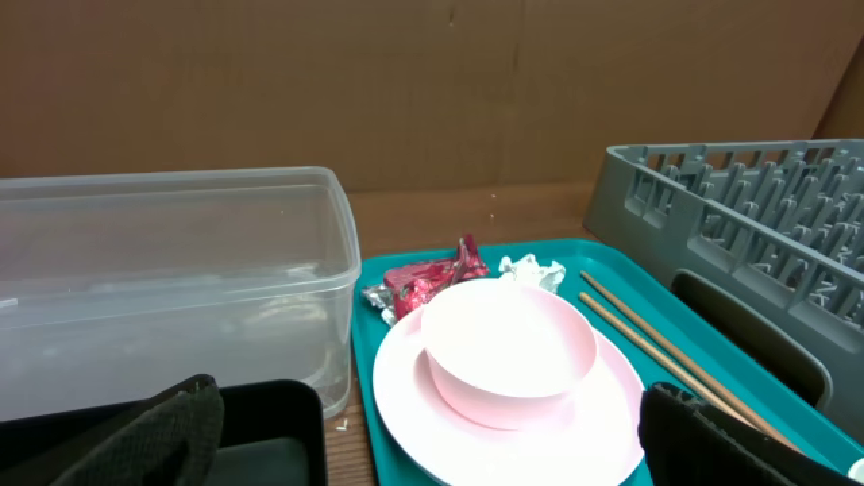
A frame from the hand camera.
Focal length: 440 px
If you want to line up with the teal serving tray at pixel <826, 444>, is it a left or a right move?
Right, I think.
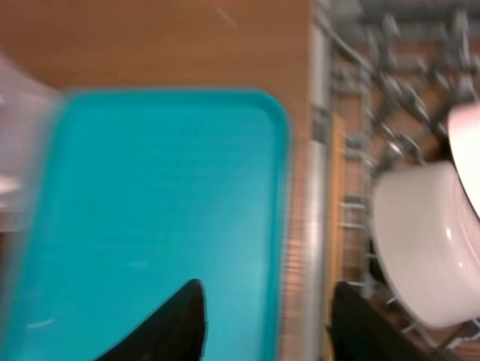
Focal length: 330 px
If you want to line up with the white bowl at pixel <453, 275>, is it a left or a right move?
Right, I think.
